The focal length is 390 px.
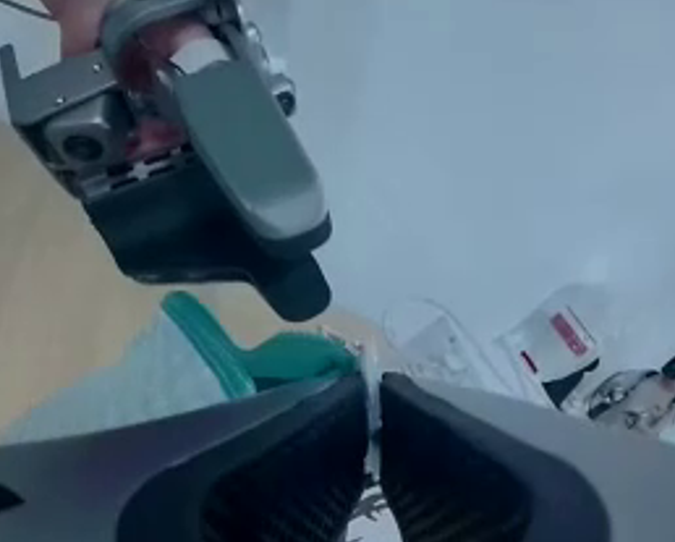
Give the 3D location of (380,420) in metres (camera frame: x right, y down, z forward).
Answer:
(0.011, 0.041, 0.109)

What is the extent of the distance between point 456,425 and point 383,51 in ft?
2.274

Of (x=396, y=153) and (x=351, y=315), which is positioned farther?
(x=351, y=315)

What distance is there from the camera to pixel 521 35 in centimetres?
66.7

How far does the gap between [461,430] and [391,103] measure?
0.732 m

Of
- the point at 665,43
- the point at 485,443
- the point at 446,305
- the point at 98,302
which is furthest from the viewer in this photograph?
the point at 446,305

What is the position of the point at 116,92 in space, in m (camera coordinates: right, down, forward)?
(-0.101, -0.075, 0.154)

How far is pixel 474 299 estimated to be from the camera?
1360 millimetres

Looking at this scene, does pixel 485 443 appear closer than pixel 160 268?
Yes

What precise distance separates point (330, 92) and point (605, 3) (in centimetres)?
68.9

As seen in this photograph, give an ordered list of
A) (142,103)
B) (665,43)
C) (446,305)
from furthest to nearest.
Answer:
1. (446,305)
2. (665,43)
3. (142,103)

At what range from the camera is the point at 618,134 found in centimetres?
97.5

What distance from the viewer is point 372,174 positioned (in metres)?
0.832

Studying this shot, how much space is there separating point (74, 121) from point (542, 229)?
1.306 m

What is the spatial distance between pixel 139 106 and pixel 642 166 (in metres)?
1.540

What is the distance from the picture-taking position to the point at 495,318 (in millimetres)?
1525

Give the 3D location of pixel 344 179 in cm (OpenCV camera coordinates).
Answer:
(1.3, -19.3, 82.1)

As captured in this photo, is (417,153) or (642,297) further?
(642,297)

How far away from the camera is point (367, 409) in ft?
0.356

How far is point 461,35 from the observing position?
64.0 centimetres

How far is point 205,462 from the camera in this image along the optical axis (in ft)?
0.237

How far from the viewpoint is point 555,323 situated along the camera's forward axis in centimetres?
154.7

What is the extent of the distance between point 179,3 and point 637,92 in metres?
1.249
